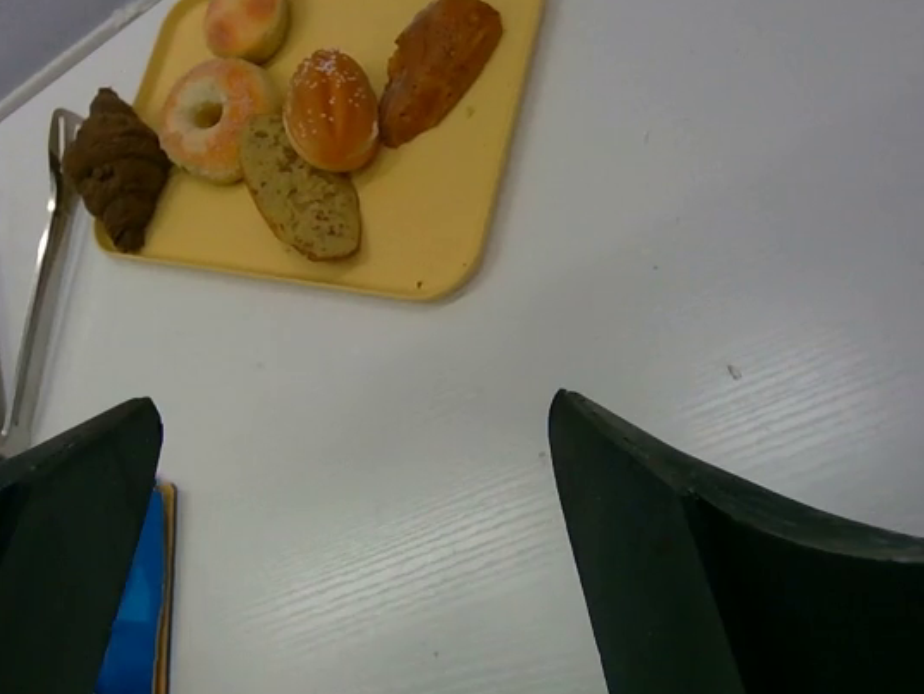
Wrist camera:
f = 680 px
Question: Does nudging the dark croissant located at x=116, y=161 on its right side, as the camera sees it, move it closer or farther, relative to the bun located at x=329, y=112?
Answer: farther

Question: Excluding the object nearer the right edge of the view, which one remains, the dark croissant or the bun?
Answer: the dark croissant

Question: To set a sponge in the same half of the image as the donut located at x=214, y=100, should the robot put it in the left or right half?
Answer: left

